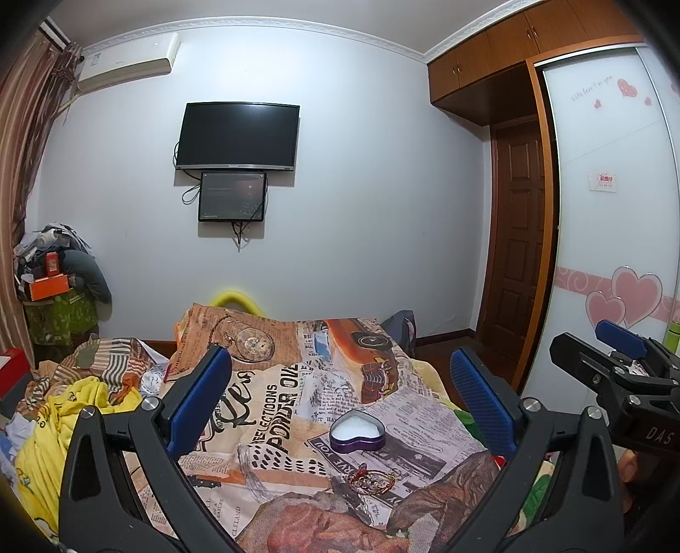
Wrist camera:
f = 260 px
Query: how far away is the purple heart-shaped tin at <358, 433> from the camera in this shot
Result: 0.42 m
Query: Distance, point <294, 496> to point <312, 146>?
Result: 1.71 m
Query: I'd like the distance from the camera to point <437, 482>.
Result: 0.29 m
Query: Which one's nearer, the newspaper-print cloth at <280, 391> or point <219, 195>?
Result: the newspaper-print cloth at <280, 391>
